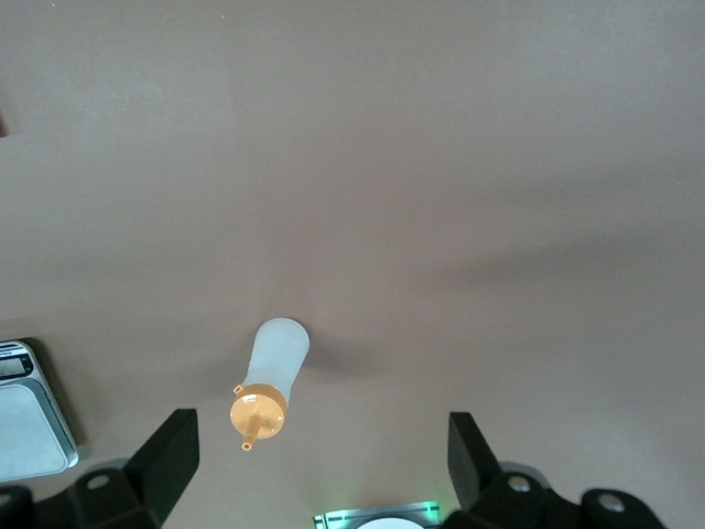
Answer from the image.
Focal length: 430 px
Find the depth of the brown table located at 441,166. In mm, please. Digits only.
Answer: 496
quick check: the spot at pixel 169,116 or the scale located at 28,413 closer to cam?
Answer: spot at pixel 169,116
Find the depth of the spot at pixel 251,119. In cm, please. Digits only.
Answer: 47.8
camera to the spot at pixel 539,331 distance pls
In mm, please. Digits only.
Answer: 564
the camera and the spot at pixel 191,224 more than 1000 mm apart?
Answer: no
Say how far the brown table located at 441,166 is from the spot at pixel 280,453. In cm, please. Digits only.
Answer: 46.3
